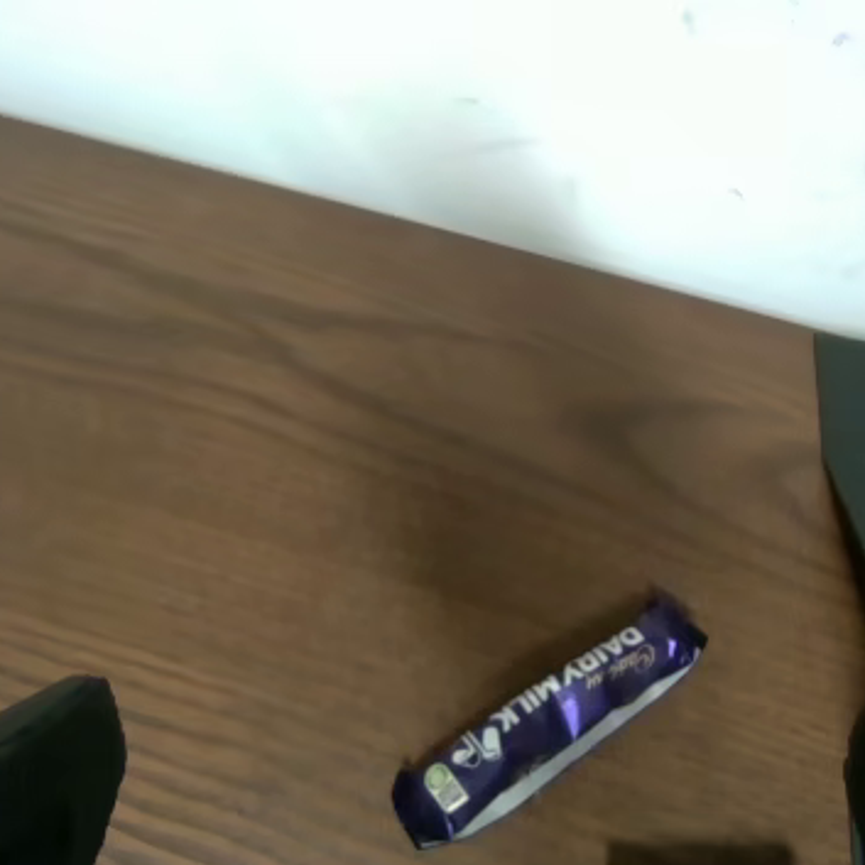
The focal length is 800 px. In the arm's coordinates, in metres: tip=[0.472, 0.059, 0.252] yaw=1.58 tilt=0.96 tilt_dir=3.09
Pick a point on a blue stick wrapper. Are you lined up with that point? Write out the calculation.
Blue stick wrapper: at (454, 795)
Spot straight below the gripper: (420, 828)
Offset right in the picture ~ 0.013 m
Offset up in the picture ~ 0.012 m
Picture right, in the arm's axes = (cos(yaw), sin(yaw)) = (cos(1.58), sin(1.58)) = (-0.009, 1.000)
Picture up, in the arm's axes = (-sin(yaw), cos(yaw)) = (-1.000, -0.009)
Move = offset right * picture right + offset up * picture up = 0.013 * (-0.009, 1.000) + 0.012 * (-1.000, -0.009) = (-0.012, 0.013) m
Goal = tip + move = (0.472, 0.059) + (-0.012, 0.013) = (0.460, 0.072) m
Distance to move = sqrt((-0.012)**2 + 0.013**2) = 0.018 m
Lined up (within 0.02 m)? 0.018 < 0.02, so yes
